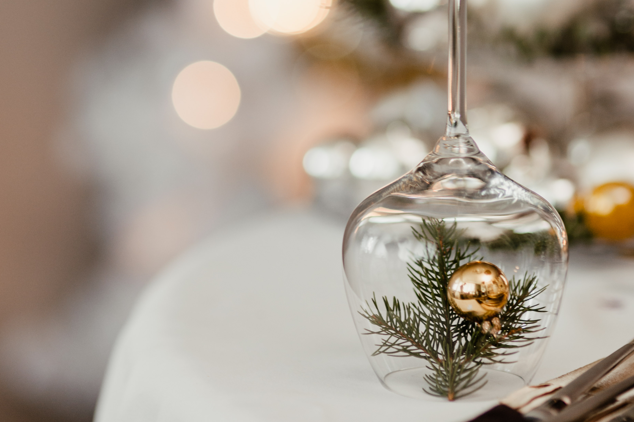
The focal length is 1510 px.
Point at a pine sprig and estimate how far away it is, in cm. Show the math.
Location: (445, 324)
Opposite edges: (409, 275), (506, 359)
Apparent size = √((506 − 409)² + (359 − 275)²) = 128 px
Physical size ≈ 5.6 cm
Distance from the camera = focal length × physical size / apparent size = 1510 × 5.6 / 128 = 66.1 cm
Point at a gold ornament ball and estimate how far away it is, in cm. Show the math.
Location: (477, 291)
Opposite edges: (448, 300), (507, 280)
Apparent size = √((507 − 448)² + (300 − 280)²) = 62 px
Physical size ≈ 2.7 cm
Distance from the camera = focal length × physical size / apparent size = 1510 × 2.7 / 62 = 65.8 cm
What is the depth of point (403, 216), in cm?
66.5
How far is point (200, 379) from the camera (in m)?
0.690
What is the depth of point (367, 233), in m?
0.669
